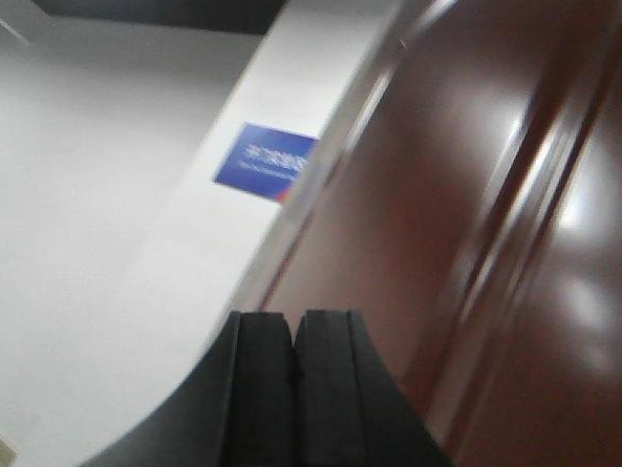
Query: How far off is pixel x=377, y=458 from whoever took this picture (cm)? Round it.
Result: 7 cm
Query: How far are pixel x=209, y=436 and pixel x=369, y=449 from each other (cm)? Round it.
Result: 2 cm
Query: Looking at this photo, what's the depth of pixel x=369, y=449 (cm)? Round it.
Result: 7 cm
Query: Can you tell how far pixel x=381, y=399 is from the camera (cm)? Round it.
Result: 9 cm
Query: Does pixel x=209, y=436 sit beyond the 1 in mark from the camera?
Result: yes
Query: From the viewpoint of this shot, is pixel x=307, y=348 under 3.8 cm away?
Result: no
